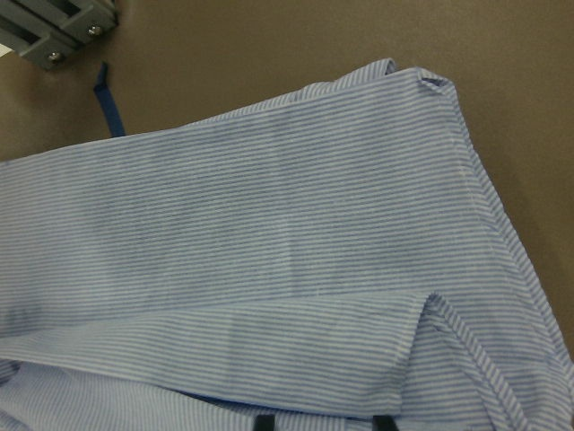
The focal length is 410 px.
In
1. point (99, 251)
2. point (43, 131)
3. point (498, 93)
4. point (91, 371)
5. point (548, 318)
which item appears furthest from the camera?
point (43, 131)

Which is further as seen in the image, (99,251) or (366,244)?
(99,251)

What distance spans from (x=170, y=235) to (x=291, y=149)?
0.279ft

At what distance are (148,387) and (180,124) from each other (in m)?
0.15

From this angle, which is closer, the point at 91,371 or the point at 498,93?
the point at 498,93

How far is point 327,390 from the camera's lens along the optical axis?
195 millimetres

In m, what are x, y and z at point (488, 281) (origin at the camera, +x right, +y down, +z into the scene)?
(0.091, 0.031, 0.188)

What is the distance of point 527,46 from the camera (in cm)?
19.8

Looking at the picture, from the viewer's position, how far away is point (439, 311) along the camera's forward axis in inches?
7.60

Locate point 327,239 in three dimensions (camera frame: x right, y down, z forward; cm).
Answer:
(2.1, 1.3, 21.6)

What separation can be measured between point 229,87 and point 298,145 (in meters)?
0.06

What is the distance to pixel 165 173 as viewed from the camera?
0.24 metres

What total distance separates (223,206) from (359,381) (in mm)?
112

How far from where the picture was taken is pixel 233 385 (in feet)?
0.67

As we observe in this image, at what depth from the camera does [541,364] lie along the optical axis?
0.18 meters

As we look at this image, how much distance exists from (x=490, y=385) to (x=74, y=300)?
23.7 centimetres

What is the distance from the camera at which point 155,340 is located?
22.2 cm

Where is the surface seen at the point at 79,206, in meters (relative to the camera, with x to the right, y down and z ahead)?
(-0.129, -0.005, 0.257)

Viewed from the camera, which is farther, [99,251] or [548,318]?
[99,251]

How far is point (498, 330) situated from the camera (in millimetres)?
185

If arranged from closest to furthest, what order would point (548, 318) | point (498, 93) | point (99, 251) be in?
point (548, 318) → point (498, 93) → point (99, 251)

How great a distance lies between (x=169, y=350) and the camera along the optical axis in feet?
0.71

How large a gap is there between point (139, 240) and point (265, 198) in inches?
3.22
